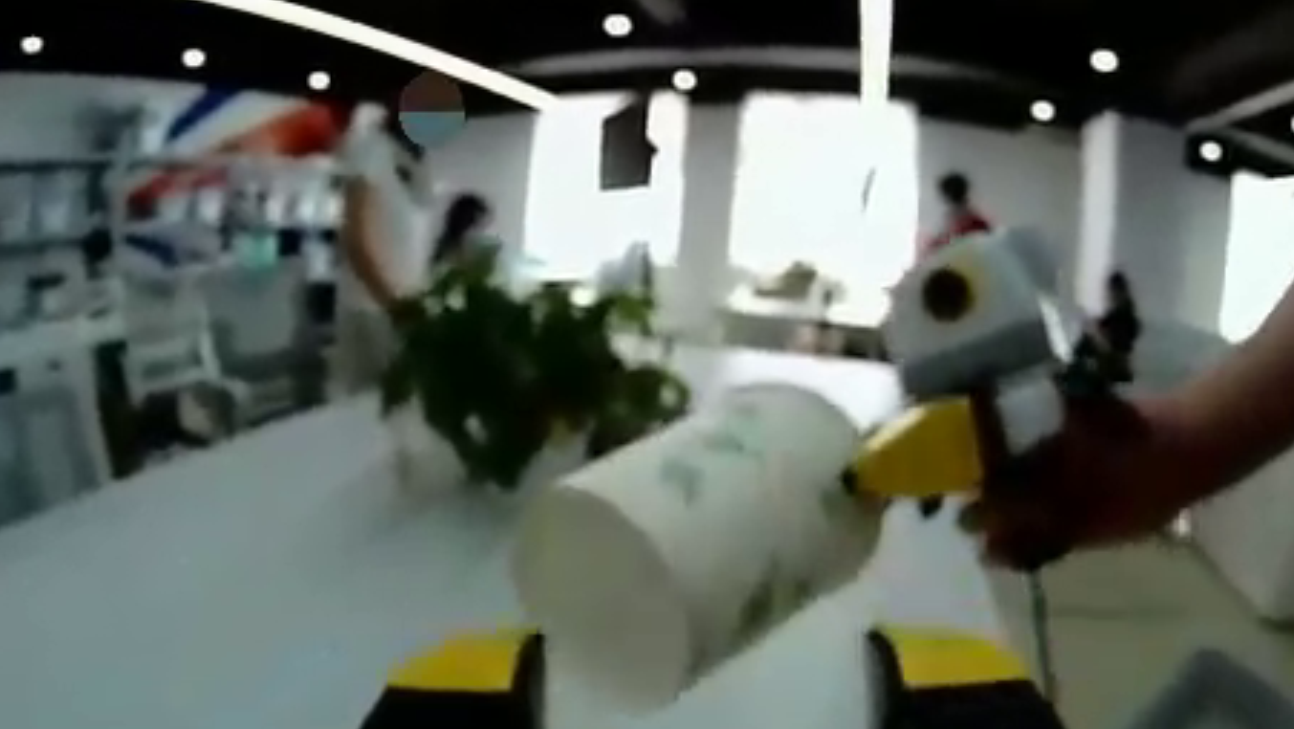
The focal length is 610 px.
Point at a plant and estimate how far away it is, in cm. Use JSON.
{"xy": [503, 371], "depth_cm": 64.7}
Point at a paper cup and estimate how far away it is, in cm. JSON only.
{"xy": [664, 558], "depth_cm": 11.3}
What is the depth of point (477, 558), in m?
0.619
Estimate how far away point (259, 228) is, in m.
3.208
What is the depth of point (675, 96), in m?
5.220
